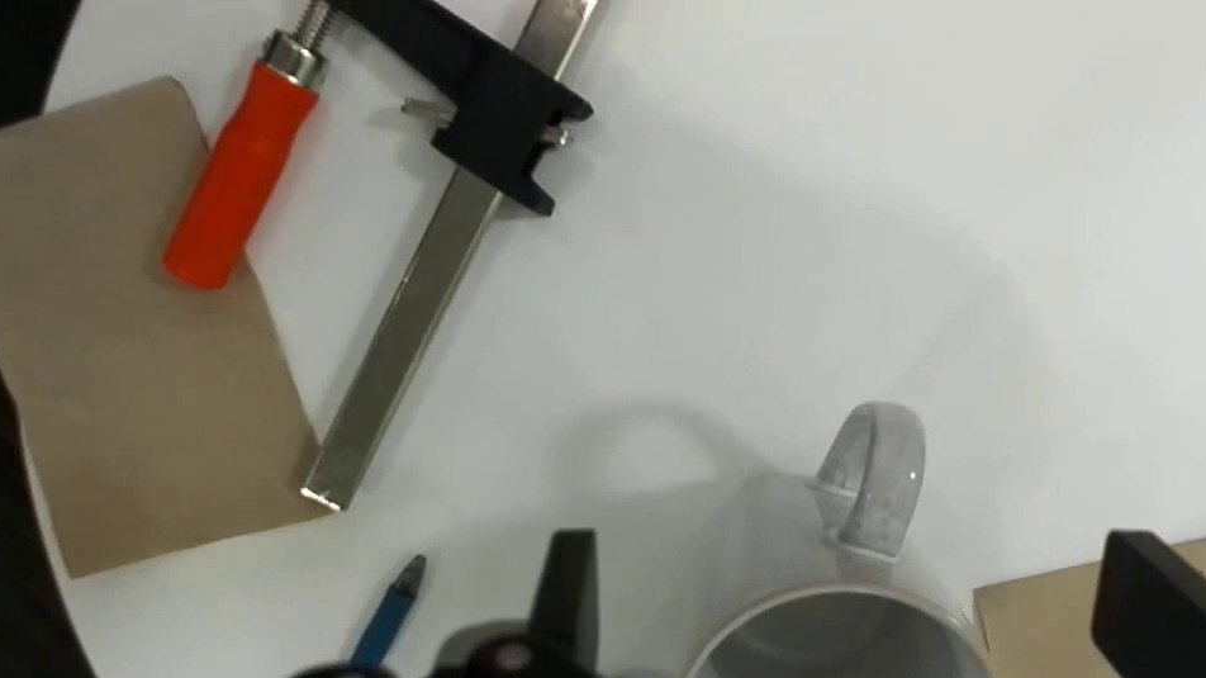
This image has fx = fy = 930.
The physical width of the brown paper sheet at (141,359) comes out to 0.100 m.
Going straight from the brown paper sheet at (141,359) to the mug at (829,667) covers 0.279 m.
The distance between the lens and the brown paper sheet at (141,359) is 0.342 m.
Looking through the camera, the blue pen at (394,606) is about 0.358 m away.
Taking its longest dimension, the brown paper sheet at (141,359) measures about 0.160 m.
